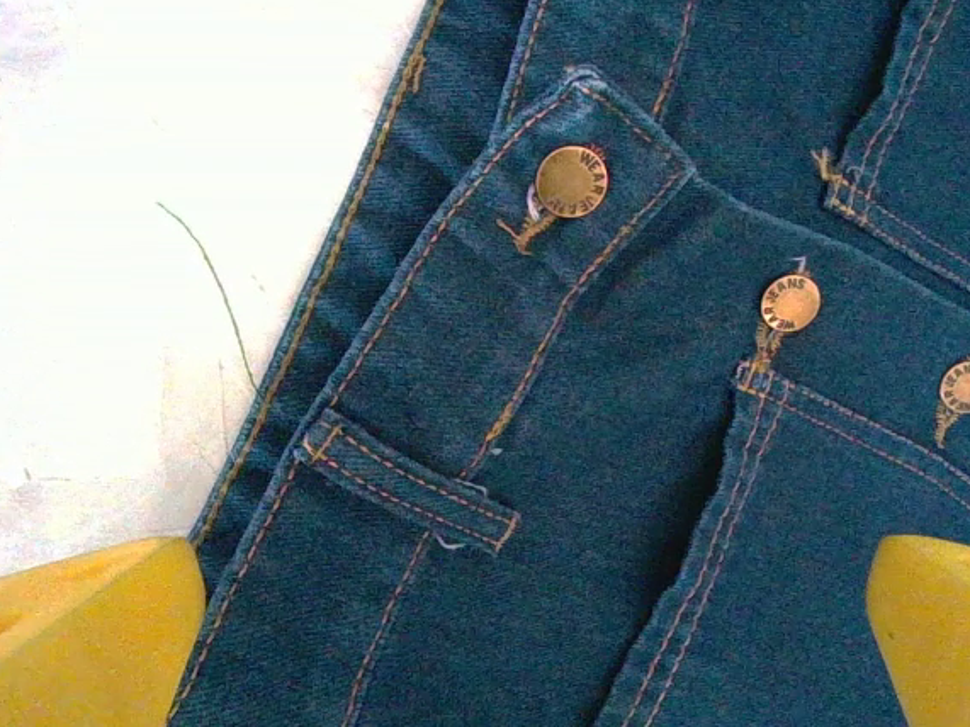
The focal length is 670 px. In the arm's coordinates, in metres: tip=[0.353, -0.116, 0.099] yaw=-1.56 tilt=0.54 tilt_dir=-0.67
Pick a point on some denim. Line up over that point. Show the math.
Denim: at (522, 493)
Where the gripper would land: (428, 459)
Error right in the picture ≈ 0.025 m
Error up in the picture ≈ -0.011 m
Picture right, in the arm's axes = (cos(yaw), sin(yaw)) = (cos(-1.56), sin(-1.56)) = (0.011, -1.000)
Picture up, in the arm's axes = (-sin(yaw), cos(yaw)) = (1.000, 0.011)
Move = error right × picture right + error up × picture up = 0.025 × (0.011, -1.000) + (-0.011) × (1.000, 0.011) = (-0.011, -0.025) m
Target = tip + move = (0.353, -0.116) + (-0.011, -0.025) = (0.342, -0.141) m
Length of the move = √((-0.011)² + (-0.025)²) = 0.027 m
Lined up before moving (within 0.02 m)? 0.027 ≥ 0.02, so no
